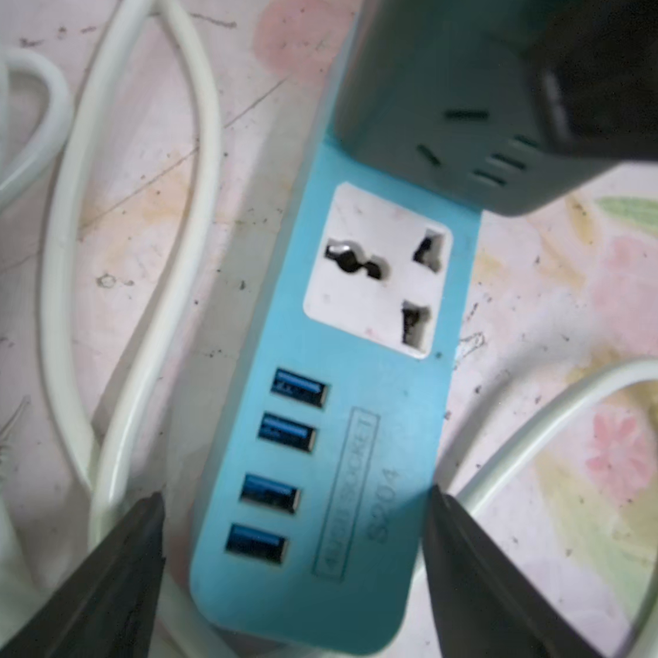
the turquoise plastic power strip at 308,520 L-R distance from jaws (inches; count right as positive): +0.1
